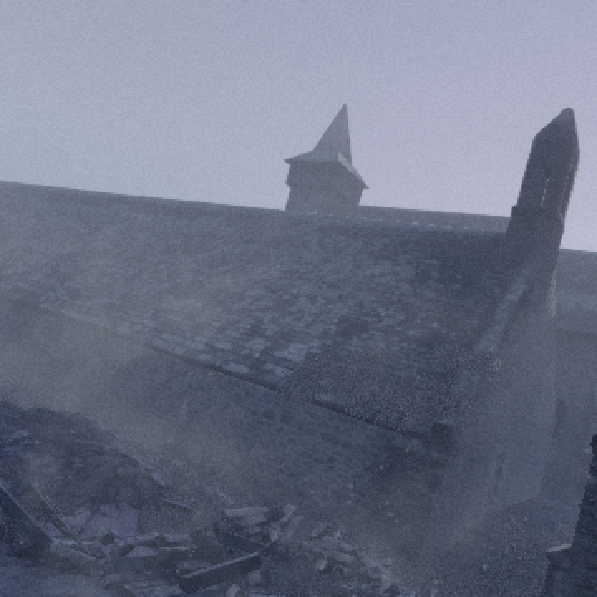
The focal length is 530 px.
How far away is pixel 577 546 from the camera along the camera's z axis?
7.18m

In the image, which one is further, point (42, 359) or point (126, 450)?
point (42, 359)

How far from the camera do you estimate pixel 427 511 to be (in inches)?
415

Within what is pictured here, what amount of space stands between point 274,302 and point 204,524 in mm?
8196

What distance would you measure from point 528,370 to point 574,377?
829 cm

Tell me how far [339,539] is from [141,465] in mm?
4581

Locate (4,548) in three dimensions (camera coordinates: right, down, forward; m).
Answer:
(-4.63, 3.96, 8.30)

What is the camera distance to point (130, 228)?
2583 cm

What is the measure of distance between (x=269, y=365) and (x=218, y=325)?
297 centimetres

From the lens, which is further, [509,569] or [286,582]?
[509,569]

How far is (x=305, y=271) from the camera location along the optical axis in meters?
18.2

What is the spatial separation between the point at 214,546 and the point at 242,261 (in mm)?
12576

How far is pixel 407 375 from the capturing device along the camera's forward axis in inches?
503

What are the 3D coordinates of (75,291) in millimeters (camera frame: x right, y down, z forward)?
(-8422, -175, 20872)

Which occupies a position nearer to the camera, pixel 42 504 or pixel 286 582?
pixel 286 582

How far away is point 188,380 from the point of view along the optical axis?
51.2 feet

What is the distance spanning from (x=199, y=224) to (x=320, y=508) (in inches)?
603

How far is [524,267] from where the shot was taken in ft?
50.1

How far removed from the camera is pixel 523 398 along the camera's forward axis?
17.0 metres

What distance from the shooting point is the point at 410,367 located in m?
13.0

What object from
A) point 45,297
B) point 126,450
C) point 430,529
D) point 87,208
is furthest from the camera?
point 87,208

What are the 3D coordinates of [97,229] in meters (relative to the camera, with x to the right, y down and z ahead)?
(-9.60, -3.16, 26.61)

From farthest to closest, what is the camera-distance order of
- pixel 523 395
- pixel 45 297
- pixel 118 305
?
pixel 45 297 → pixel 118 305 → pixel 523 395
